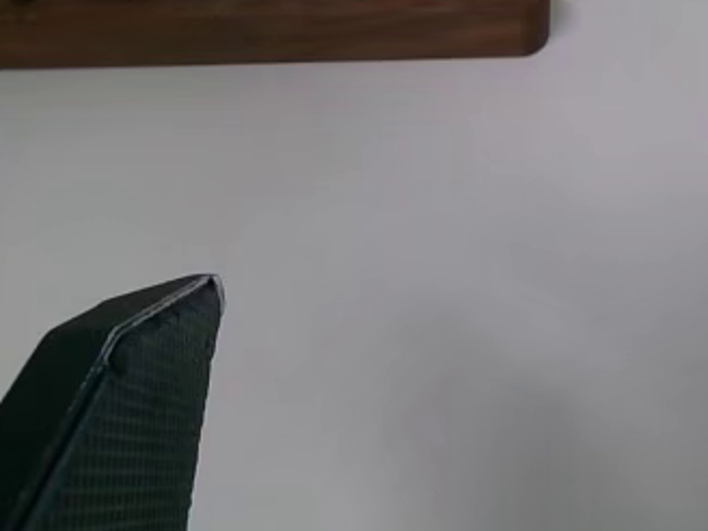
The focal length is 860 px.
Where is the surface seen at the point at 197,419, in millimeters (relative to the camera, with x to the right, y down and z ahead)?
(-17, 17, 95)

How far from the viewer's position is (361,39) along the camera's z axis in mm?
260

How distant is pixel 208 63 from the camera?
0.903ft

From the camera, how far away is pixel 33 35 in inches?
10.78

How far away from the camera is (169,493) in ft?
0.278

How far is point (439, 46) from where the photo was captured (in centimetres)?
25.6

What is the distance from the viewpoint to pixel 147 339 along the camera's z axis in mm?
81

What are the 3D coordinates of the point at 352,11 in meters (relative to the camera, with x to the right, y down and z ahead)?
(0.000, -0.076, 0.255)

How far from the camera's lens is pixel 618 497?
0.158m

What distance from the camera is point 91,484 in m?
0.068

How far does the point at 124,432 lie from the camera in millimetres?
74
